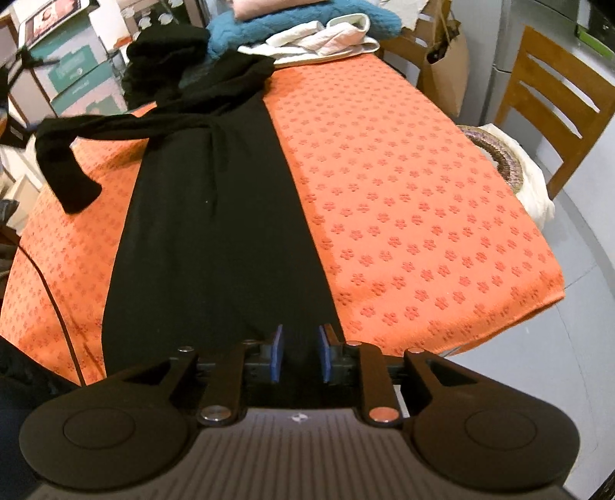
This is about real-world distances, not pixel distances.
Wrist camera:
| the spot at pixel (348,134) to the spot at pixel (222,51) straight line | 369 mm |
| the orange flowered tablecloth at (404,192) vs the spot at pixel (138,470) nearer | The spot at pixel (138,470) |
| 3D dist the spot at pixel (486,288) to the orange flowered tablecloth at (404,192) | 127 mm |
| depth reading for the spot at pixel (457,191) | 266 mm |
| depth reading for the spot at pixel (348,134) | 334 mm |
